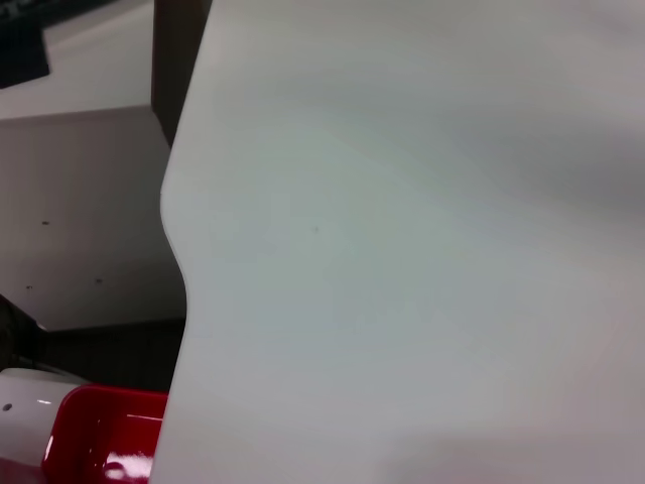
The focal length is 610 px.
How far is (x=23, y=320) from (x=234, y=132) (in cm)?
84.3

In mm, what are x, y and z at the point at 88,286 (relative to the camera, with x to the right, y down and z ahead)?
(-341, 61, 872)

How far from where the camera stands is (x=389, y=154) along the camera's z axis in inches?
10.36

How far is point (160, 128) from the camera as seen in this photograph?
584mm

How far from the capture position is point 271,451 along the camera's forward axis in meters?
0.21

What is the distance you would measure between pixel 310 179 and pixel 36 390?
0.65m

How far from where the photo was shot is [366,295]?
0.23 metres

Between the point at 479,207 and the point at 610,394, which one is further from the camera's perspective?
the point at 479,207

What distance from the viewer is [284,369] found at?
0.23 meters

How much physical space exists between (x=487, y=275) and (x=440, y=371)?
0.04m

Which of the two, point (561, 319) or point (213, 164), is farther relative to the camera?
point (213, 164)

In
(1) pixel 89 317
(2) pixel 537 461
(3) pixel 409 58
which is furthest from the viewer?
(1) pixel 89 317

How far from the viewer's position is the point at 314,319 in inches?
9.16

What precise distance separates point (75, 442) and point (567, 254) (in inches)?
23.92

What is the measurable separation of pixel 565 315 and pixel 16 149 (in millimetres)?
563

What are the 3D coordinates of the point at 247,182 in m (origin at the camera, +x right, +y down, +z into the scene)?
(-0.035, -0.027, 0.262)

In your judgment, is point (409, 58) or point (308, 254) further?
point (409, 58)

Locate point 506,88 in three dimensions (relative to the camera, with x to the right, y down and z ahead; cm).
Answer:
(7.9, -7.0, 27.5)

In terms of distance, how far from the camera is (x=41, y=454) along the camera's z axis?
66.8 cm

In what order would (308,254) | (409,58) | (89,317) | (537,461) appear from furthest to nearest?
(89,317) > (409,58) > (308,254) > (537,461)

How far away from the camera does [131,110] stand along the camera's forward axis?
1.853ft

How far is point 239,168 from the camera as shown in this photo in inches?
10.45

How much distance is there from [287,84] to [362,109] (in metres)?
0.04
